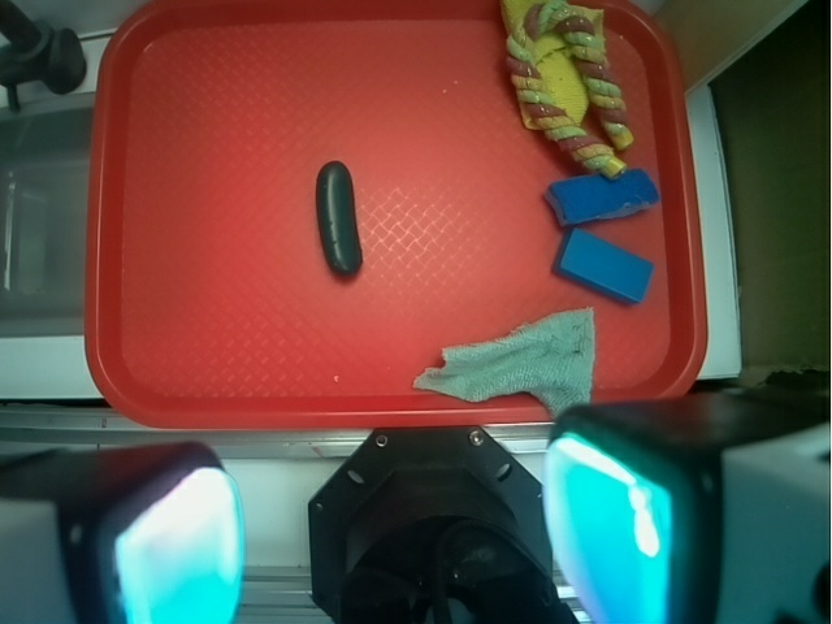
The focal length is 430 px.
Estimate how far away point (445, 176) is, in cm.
28.7
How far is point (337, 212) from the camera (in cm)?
26.4
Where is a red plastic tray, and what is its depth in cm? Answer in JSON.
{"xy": [194, 338], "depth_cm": 27.9}
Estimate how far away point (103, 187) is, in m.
0.269
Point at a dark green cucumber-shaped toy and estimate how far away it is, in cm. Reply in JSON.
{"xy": [338, 217], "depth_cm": 26.4}
